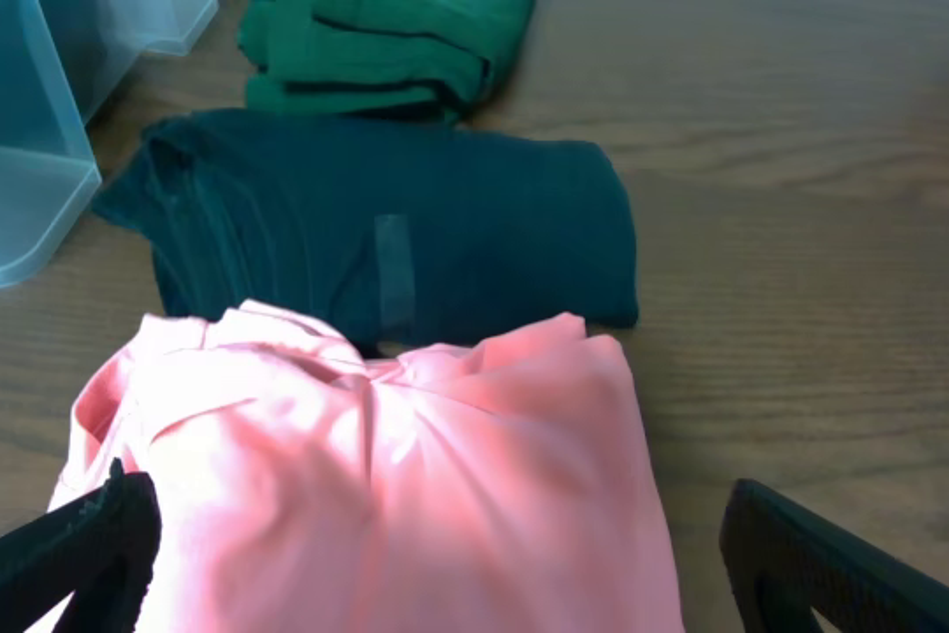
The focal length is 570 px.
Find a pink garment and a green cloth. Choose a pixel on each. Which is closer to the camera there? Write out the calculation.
Pink garment: at (412, 493), depth ≈ 16.6 cm
Green cloth: at (352, 55), depth ≈ 27.7 cm
Depths: 16.6 < 27.7
Answer: pink garment
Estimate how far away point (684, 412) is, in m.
0.222
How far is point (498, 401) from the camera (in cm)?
18.0
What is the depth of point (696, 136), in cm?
32.1
